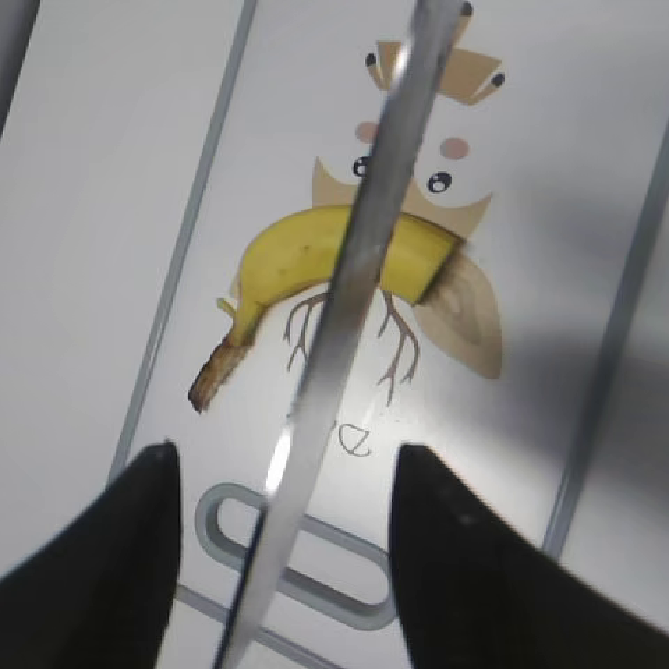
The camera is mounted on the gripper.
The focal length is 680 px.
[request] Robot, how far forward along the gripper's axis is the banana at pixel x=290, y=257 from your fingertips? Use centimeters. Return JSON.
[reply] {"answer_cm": 21.8}
